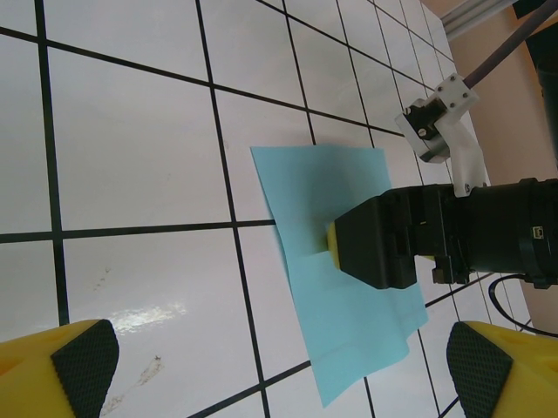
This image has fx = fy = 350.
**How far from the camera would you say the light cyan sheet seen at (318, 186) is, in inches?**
11.5 in

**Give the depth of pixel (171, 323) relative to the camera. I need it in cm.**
18.1 cm

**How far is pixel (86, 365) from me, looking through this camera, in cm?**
8.1 cm

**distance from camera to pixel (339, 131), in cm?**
33.6 cm

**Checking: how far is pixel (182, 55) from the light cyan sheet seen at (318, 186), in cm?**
14.3 cm

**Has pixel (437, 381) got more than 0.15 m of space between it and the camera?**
Yep

